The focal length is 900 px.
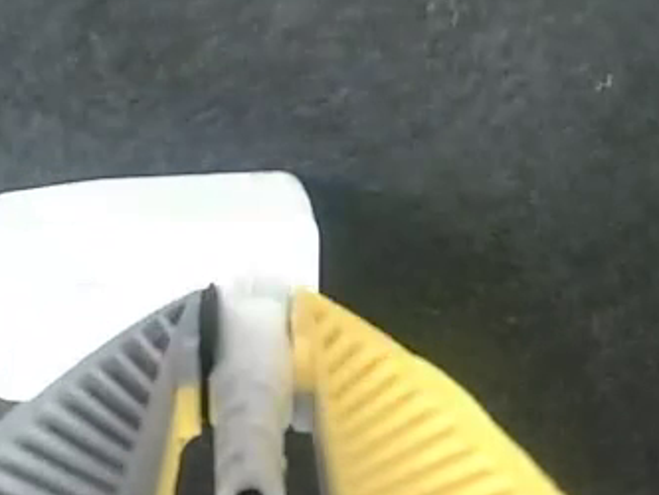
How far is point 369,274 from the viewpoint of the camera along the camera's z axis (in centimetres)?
13.8

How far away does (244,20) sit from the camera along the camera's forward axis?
116 millimetres

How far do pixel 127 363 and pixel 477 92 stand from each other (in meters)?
0.06

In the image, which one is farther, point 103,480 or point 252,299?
point 252,299

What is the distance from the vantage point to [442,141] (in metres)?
0.13

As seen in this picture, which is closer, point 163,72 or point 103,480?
point 103,480

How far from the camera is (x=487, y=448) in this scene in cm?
10.0

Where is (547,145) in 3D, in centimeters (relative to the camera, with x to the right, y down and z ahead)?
(3.1, -1.4, 12.8)

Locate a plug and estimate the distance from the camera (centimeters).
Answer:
(248, 408), 12.0 centimeters

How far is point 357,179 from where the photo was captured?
0.423ft

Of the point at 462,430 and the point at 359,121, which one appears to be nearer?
the point at 462,430

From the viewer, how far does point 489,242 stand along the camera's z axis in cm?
13.6

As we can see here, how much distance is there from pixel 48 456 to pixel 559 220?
0.258ft

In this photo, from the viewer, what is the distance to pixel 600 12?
11.9 centimetres

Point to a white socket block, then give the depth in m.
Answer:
(149, 260), 0.133 m

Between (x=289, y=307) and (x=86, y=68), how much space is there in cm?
4.4

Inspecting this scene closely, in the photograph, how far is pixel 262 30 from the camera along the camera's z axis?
4.62 inches

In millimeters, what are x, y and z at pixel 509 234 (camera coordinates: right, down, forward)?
(27, -2, 135)

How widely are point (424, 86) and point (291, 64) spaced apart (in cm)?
1.8
